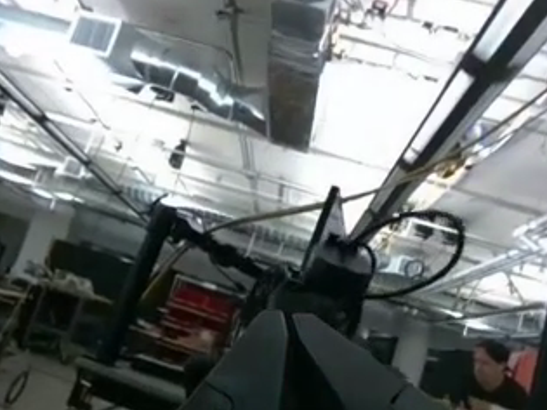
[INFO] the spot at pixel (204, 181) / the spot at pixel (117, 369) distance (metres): 3.9
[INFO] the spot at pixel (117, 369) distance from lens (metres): 1.2
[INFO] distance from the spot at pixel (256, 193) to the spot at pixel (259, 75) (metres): 1.4
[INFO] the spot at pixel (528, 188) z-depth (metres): 4.6
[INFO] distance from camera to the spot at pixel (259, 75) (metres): 4.0
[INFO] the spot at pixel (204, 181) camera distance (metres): 5.1
